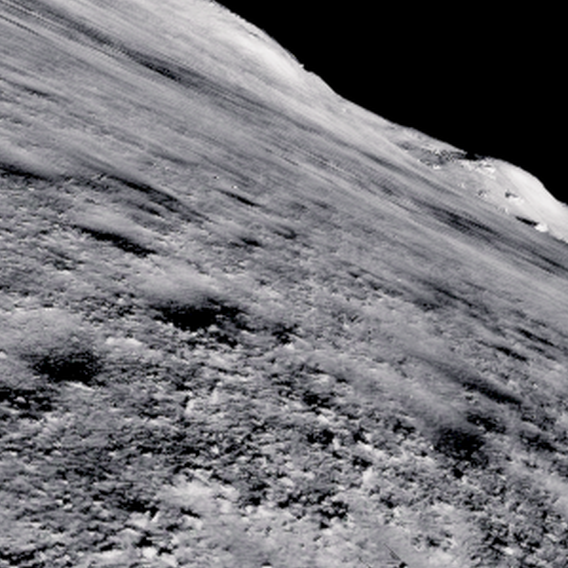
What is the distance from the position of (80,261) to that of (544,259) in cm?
3488

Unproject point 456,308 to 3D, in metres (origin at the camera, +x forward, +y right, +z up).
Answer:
(9.45, 2.44, -0.34)

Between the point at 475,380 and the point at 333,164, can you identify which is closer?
the point at 475,380

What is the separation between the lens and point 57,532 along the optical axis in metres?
1.98

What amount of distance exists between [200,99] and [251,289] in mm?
16682

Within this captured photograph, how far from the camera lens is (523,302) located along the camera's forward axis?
1393cm

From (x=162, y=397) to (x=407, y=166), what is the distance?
2987 inches

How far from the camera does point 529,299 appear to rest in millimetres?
15080

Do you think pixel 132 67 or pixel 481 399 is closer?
pixel 481 399

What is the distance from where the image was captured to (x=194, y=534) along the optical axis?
7.71 ft

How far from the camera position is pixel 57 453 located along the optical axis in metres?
2.30

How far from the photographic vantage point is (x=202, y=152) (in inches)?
418

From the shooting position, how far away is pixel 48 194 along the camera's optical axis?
4.78m

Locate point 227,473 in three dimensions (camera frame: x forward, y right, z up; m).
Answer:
(2.81, -0.28, -0.87)

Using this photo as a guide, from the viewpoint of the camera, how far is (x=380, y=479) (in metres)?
3.57

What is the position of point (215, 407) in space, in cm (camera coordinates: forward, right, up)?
(327, -38, -66)

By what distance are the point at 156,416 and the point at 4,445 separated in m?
0.84

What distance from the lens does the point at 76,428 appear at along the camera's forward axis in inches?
97.9

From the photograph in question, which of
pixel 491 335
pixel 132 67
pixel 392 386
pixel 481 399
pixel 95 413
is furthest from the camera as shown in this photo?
pixel 132 67

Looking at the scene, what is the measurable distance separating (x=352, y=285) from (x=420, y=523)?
4192 millimetres

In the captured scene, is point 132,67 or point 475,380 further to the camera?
point 132,67

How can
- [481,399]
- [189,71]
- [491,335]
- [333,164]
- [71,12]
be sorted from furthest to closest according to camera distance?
[189,71], [71,12], [333,164], [491,335], [481,399]

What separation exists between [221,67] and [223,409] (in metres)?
53.8
